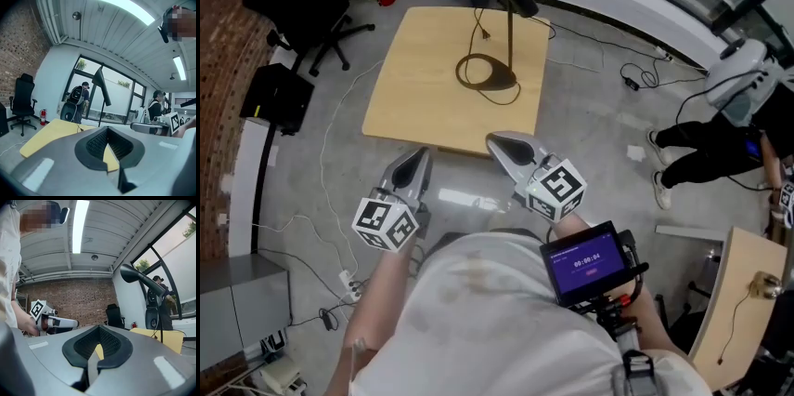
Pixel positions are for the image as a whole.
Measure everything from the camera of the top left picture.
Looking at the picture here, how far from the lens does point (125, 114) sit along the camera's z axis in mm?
2324

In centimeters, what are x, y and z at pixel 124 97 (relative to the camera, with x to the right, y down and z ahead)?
(113.3, -0.8, 230.2)

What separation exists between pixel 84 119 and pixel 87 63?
2020 mm

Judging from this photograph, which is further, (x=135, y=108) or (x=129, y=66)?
(x=135, y=108)

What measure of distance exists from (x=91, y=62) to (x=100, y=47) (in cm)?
65.2

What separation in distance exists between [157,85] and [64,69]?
4502 mm

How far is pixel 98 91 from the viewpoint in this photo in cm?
207.4

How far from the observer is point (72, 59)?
1.614 meters

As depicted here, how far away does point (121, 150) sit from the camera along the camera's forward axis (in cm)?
6.3

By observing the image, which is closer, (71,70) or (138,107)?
(71,70)

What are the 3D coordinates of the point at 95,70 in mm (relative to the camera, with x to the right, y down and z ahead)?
(-98, -1032, 2076)

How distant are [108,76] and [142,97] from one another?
2.027 metres

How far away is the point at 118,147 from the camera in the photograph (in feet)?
0.223

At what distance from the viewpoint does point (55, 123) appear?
574mm

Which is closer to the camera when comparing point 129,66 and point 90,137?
point 90,137

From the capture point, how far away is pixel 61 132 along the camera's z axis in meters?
0.458

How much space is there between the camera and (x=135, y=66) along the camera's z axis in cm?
189.5

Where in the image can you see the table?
(50, 134)
